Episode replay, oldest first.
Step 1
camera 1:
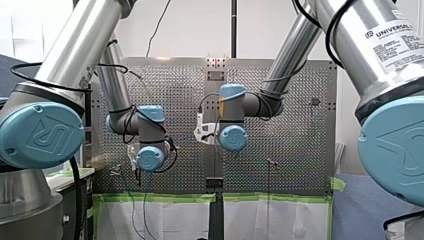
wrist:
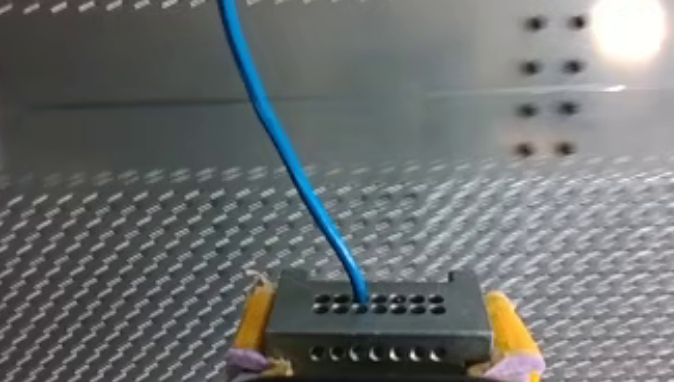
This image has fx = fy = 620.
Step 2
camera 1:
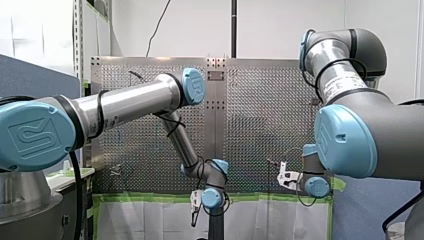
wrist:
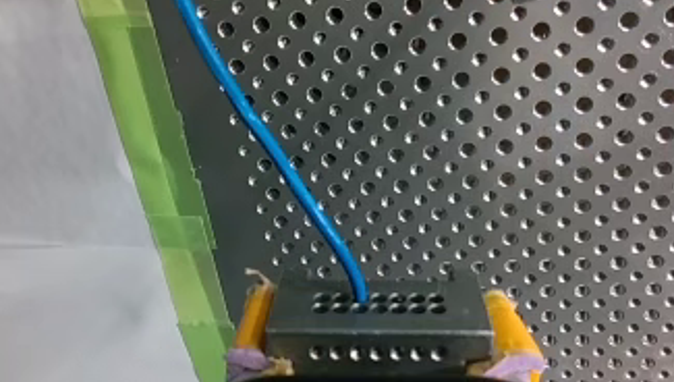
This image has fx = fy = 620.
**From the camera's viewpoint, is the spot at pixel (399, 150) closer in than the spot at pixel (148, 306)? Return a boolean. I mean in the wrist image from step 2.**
true

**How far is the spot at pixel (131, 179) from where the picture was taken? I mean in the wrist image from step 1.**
Depth: 0.498 metres.

